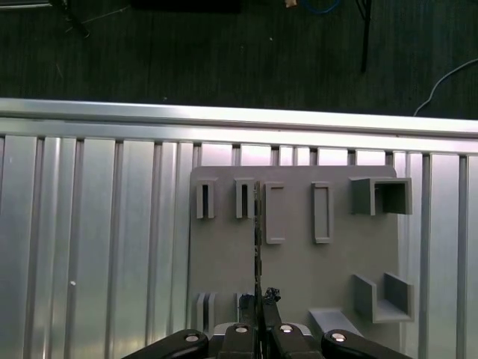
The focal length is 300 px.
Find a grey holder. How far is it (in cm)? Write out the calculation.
Pixel: (393, 308)
Endpoints: (353, 299), (413, 296)
Size in the image = √((413 - 353)² + (299 - 296)²) = 60 px
True size ≈ 5.2 cm
Distance = focal length × true size / size in the image = 300 × 5.2 / 60 = 26.0 cm
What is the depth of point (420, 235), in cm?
30.3
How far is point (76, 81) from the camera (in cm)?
110.5
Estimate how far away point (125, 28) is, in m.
1.117
